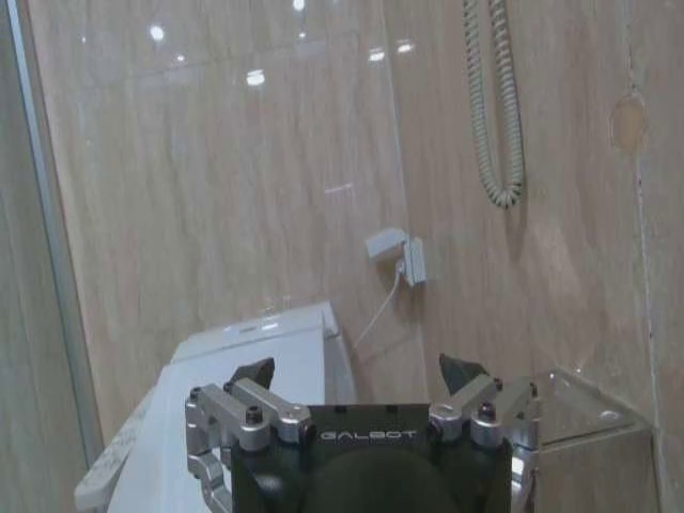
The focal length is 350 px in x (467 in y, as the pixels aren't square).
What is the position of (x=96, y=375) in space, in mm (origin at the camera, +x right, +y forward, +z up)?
(-739, 1009, -259)

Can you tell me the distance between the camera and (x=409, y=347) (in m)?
1.035

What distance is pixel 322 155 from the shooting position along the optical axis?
1000 millimetres

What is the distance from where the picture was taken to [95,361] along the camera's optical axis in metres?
1.006

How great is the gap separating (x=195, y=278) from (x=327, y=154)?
1.544 ft

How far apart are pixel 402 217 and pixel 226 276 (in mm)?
530

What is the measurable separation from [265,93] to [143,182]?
1.317 ft

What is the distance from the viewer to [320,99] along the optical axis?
3.262 ft

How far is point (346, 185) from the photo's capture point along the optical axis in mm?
1006

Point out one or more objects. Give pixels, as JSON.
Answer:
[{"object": "lid", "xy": [214, 371]}]

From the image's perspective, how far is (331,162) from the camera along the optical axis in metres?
1.002

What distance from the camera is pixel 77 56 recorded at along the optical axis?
3.206 feet

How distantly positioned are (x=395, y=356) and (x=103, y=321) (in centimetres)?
86.6

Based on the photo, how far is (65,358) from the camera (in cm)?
98.7

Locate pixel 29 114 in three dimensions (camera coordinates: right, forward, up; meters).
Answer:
(-0.888, 0.958, 0.302)
